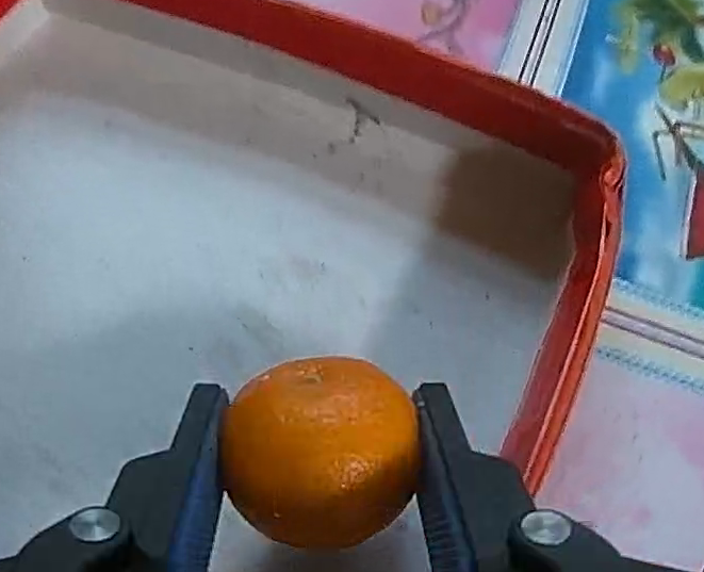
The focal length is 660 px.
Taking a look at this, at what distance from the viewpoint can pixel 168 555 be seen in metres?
0.076

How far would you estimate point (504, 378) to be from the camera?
141 mm

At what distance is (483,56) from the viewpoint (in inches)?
7.31

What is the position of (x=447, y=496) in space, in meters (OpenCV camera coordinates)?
(0.014, 0.031, 0.092)

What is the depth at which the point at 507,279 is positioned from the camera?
0.496ft

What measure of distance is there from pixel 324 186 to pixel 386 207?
0.66 inches

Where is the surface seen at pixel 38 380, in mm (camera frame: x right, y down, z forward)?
(-74, 24, 143)

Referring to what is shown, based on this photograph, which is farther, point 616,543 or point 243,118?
point 243,118

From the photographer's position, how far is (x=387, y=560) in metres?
0.125

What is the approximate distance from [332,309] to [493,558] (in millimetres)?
81

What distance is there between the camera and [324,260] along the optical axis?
15.5 cm

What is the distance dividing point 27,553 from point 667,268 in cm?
15.2

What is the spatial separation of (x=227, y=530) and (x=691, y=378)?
111 mm

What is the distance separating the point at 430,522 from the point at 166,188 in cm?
11.0

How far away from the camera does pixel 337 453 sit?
10.1 cm

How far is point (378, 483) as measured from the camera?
10.2cm

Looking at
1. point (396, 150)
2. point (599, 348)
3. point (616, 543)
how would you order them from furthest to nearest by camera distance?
point (396, 150) > point (599, 348) > point (616, 543)

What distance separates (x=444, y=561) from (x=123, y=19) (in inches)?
7.01

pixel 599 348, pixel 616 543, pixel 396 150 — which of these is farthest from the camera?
pixel 396 150

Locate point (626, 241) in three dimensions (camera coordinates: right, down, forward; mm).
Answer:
(71, -11, 159)

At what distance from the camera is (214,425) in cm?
10.9

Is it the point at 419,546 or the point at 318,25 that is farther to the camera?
the point at 318,25
